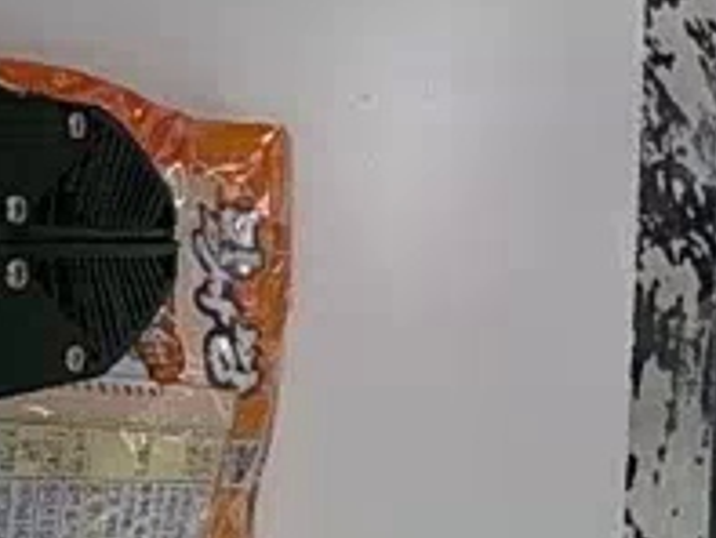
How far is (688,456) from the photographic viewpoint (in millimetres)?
1759

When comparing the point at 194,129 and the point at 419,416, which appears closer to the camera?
the point at 194,129

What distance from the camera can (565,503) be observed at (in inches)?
14.70

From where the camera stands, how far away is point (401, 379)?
1.059 feet

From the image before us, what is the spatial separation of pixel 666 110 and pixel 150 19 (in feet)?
5.99

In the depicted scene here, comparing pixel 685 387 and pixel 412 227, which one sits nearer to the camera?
pixel 412 227

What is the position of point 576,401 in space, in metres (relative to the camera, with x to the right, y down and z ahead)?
(0.108, 0.066, 0.386)

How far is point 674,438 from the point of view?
172.7cm

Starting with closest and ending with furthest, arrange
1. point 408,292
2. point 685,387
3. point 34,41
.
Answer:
point 34,41 → point 408,292 → point 685,387

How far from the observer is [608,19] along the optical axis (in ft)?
1.47

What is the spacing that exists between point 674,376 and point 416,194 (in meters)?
1.60

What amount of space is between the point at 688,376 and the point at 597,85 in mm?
1551

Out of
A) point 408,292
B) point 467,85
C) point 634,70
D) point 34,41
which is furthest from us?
point 634,70

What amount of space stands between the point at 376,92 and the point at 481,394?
14.0 centimetres

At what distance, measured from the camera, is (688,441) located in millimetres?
1766

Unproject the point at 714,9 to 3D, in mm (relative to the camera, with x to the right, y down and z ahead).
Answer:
(989, -722, 2086)

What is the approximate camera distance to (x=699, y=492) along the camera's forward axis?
69.64 inches

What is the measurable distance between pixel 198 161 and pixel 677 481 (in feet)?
5.64

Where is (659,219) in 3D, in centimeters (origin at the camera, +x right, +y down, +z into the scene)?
(70.8, -11.5, 179.7)

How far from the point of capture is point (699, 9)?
203.7 cm

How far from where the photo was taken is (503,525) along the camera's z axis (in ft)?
1.14

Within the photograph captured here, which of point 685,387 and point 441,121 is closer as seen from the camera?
point 441,121

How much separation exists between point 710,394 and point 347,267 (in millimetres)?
1772
